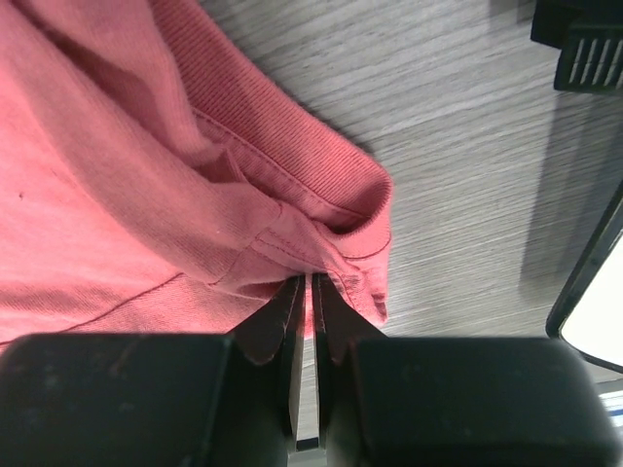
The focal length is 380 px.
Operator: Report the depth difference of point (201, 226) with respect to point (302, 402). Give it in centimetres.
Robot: -16.0
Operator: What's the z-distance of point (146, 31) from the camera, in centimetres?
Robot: 7.5
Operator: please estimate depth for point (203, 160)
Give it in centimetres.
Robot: 9.7
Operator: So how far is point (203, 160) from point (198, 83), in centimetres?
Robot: 1.8
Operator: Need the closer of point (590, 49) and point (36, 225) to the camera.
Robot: point (590, 49)
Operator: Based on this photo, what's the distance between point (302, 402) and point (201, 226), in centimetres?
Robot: 20.1
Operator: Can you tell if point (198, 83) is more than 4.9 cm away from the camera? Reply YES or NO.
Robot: YES.
